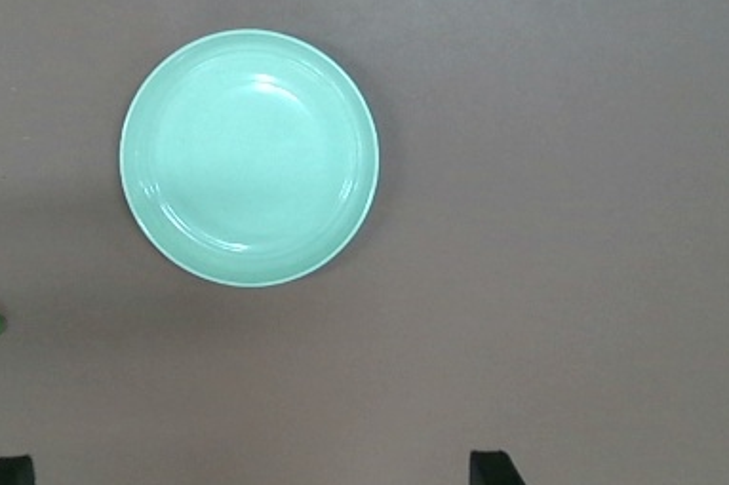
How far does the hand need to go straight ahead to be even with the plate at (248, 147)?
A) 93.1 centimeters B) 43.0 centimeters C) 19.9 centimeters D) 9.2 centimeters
B)
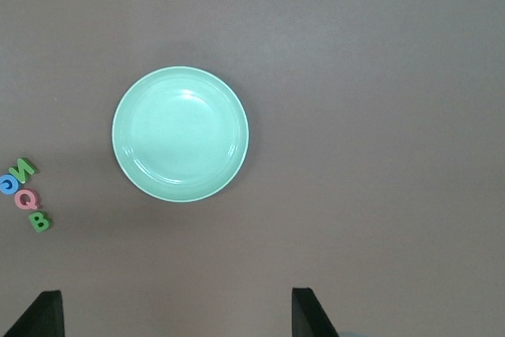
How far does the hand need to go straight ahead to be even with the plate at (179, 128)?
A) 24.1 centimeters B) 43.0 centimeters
B)
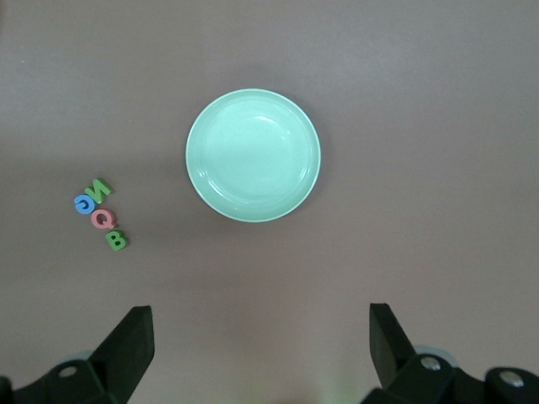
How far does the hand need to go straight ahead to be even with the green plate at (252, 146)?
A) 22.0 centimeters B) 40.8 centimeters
B)
